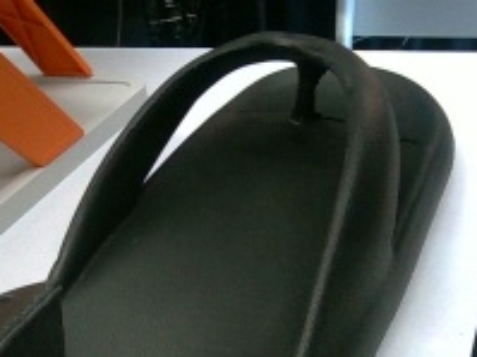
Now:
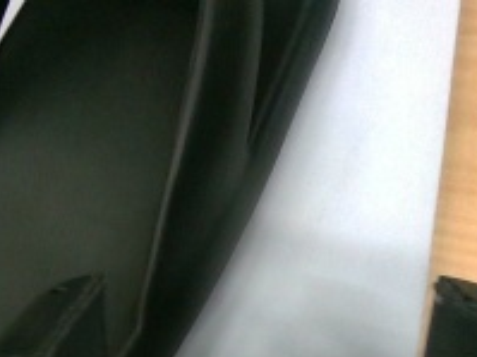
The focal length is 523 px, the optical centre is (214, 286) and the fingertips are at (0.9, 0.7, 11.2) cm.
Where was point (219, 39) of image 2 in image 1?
[369, 146]
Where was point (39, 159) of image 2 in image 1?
[181, 259]
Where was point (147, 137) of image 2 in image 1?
[284, 250]
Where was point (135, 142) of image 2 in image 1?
[273, 252]
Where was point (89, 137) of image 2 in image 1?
[229, 246]
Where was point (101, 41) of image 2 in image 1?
[241, 179]
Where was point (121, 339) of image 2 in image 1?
out of view
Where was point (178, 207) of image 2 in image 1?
[333, 282]
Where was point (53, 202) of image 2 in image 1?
[193, 294]
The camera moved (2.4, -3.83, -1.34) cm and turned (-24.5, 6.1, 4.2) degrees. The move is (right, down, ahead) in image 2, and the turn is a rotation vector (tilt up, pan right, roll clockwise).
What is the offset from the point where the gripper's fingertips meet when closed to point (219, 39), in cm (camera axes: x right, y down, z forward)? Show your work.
In image 1: (369, 146)
Lens distortion: small
Corrected for the turn = (369, 146) rotated by (24.5, -6.1, -4.2) degrees = (318, -149)
Parallax in y = -149 − 39 = -188 px
Pixels from centre = -149 − 286 = -435 px
Depth = (focal length × move down − pixels from centre × move ahead) / parallax = (523 × (-3.83) − (-435) × (-1.34)) / (-188) = (-2003.09 − 582.9) / (-188) = -2585.99 / (-188) = 13.8 cm
Right of the camera = (x − centre x) × depth / focal length = (219 − 214) × 13.8 / 523 = 0.1 cm
Down from the camera = (y − centre y) × depth / focal length = (39 − 286) × 13.8 / 523 = -6.5 cm
From the fingertips = (right, down, depth) − fingertips = (0.1, -6.5, 13.8) − (0.9, 0.7, 11.2) = (-0.8, -7.2, 2.6) cm
Between the fingers? no
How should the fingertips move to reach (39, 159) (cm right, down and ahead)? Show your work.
In image 1: (181, 259)
Lens distortion: small
Corrected for the turn = (181, 259) rotated by (24.5, -6.1, -4.2) degrees = (105, 17)
Parallax in y = 17 − 159 = -142 px
Pixels from centre = 17 − 286 = -269 px
Depth = (focal length × move down − pixels from centre × move ahead) / parallax = (523 × (-3.83) − (-269) × (-1.34)) / (-142) = (-2003.09 − 360.46) / (-142) = -2363.55 / (-142) = 16.6 cm
Right of the camera = (x − centre x) × depth / focal length = (39 − 214) × 16.6 / 523 = -5.6 cm
Down from the camera = (y − centre y) × depth / focal length = (159 − 286) × 16.6 / 523 = -4.0 cm
From the fingertips = (right, down, depth) − fingertips = (-5.6, -4.0, 16.6) − (0.9, 0.7, 11.2) = (-6.5, -4.7, 5.4) cm
Between the fingers? no
